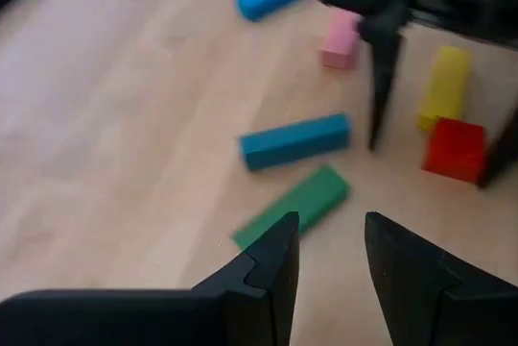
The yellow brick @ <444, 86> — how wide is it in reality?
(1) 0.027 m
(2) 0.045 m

(1) 0.027 m

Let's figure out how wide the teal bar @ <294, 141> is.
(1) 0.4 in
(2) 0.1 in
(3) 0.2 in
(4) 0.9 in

(4) 0.9 in

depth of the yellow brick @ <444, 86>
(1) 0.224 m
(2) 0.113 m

(1) 0.224 m

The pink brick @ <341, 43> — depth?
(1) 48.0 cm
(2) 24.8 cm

(2) 24.8 cm

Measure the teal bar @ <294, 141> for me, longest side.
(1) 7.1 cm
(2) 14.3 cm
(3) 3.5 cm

(1) 7.1 cm

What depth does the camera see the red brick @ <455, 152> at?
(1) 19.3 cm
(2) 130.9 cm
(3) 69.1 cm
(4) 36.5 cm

(1) 19.3 cm

